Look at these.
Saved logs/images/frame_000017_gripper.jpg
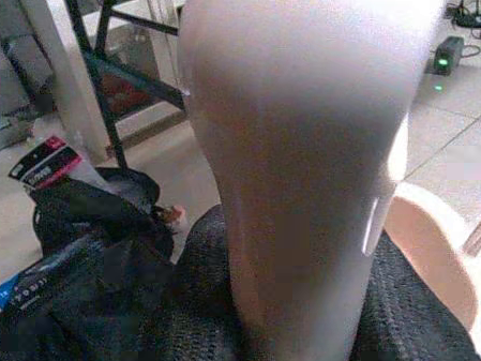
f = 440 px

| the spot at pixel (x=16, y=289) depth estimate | 30.4 in |
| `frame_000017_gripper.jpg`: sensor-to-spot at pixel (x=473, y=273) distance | 16.7 in |
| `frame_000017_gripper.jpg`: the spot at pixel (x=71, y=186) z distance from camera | 36.0 in |
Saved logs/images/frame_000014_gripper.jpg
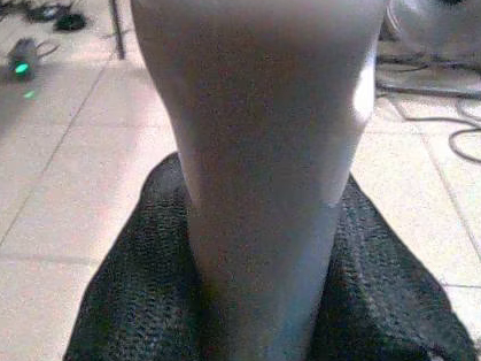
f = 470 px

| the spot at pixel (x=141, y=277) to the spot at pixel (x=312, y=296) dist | 0.9 in |
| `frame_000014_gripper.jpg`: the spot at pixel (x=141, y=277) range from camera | 2.4 in |
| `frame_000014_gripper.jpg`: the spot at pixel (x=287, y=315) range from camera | 2.5 in |
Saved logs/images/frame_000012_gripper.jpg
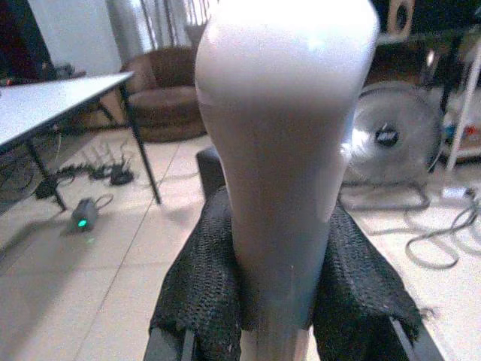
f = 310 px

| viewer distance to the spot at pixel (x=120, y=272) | 44.5 in |
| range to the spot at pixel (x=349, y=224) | 2.9 in |
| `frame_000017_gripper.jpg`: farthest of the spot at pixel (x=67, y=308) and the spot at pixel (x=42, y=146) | The spot at pixel (x=42, y=146) |
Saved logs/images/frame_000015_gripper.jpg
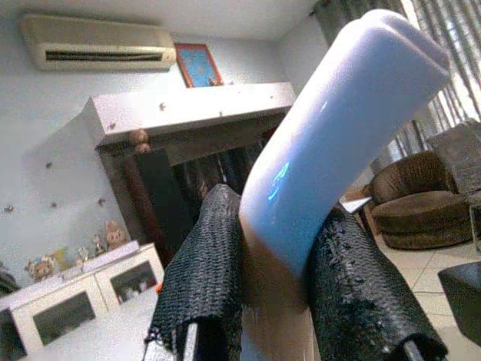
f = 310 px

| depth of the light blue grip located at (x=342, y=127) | 2.7 in |
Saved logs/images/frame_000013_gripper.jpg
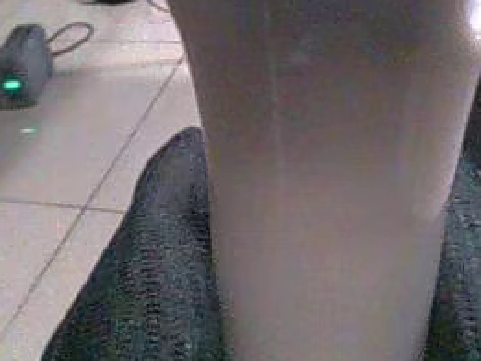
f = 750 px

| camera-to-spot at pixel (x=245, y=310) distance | 2.6 in |
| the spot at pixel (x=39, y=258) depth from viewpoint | 41.2 in |
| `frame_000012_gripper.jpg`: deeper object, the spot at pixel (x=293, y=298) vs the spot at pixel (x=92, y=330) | The spot at pixel (x=92, y=330) |
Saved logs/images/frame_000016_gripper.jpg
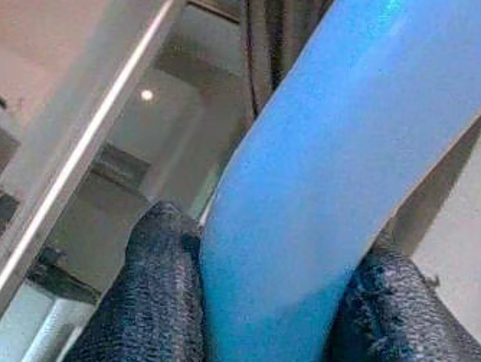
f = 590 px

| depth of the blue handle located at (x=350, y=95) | 2.8 in |
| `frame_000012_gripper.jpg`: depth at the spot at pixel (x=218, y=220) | 2.8 in |
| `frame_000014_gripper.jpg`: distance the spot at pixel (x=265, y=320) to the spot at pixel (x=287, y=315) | 0.1 in |
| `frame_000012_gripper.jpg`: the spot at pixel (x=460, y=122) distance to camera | 50.8 in |
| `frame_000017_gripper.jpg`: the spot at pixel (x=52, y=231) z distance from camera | 34.6 in |
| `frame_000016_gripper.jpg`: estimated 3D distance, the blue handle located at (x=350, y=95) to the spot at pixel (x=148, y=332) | 1.4 in |
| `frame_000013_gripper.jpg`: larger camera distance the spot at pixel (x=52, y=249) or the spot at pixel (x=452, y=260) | The spot at pixel (x=52, y=249) |
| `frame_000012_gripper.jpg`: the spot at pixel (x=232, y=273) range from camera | 2.4 in |
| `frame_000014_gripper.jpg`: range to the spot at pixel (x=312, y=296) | 2.6 in |
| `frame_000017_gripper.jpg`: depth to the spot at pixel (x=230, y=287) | 2.5 in |
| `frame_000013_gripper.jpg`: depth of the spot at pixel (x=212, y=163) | 2.4 in |
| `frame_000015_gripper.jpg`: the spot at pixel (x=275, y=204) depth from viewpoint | 2.8 in |
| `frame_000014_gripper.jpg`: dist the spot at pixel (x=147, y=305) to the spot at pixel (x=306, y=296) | 0.8 in |
